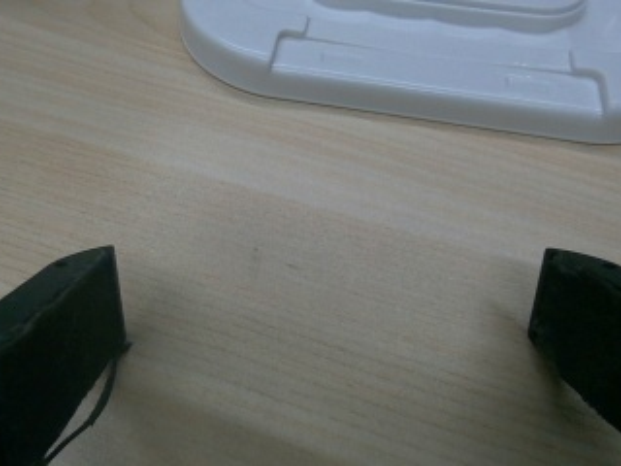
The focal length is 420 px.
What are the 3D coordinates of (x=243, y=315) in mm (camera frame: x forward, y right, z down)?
(99, -16, 19)

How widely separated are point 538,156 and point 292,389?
0.311 ft

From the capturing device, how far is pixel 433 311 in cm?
10.1

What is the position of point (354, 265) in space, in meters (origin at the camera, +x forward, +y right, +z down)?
(0.106, 0.011, 0.008)

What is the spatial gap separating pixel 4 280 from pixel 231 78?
0.085m

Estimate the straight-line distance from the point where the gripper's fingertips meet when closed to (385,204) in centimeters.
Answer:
2.2

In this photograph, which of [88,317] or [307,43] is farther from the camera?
[307,43]

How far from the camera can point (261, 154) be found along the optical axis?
120 millimetres

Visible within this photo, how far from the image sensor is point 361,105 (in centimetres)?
12.8

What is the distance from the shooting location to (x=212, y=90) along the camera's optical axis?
13.1cm

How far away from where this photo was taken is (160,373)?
0.301 ft

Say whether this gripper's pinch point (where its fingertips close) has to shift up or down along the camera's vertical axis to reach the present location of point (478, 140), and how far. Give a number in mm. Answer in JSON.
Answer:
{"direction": "up", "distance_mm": 33}

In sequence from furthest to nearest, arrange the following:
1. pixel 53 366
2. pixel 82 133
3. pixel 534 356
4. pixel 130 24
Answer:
pixel 130 24 → pixel 82 133 → pixel 534 356 → pixel 53 366

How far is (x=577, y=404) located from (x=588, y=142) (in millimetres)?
75

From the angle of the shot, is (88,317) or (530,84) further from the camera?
(530,84)

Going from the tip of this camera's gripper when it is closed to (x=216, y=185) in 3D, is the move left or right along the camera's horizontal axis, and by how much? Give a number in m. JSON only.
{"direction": "left", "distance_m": 0.029}

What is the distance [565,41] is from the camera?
0.137 m

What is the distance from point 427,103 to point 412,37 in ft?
0.090

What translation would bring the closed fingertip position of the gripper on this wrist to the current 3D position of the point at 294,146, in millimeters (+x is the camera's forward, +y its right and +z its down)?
(9, -8, -31)

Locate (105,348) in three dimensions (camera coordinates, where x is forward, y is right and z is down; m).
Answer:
(0.072, -0.036, 0.020)

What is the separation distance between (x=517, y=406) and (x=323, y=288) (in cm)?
4.9

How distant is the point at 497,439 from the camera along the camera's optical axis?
0.293 feet

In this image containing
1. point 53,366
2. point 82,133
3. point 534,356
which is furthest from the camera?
point 82,133

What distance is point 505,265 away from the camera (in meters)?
0.108

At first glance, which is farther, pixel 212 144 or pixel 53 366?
pixel 212 144

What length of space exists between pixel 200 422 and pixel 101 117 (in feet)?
0.303

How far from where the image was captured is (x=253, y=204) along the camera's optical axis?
0.112 metres
